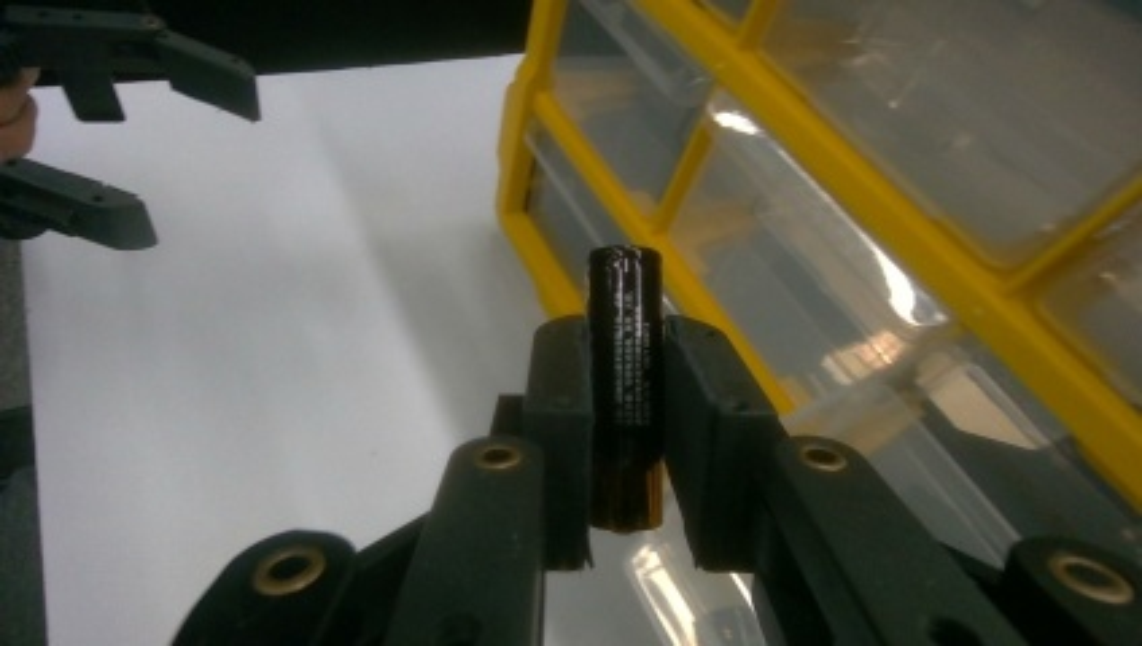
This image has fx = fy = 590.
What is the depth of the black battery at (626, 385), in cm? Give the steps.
Physical span ≈ 4.3 cm
Opposite edges: (626, 246), (626, 531)
Apparent span = 531 - 246 = 285 px
Distance from the camera = focal length × physical span / apparent span = 590 × 4.3 / 285 = 8.9 cm
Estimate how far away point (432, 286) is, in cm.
38.6
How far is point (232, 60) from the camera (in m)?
0.239
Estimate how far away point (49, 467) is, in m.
0.276
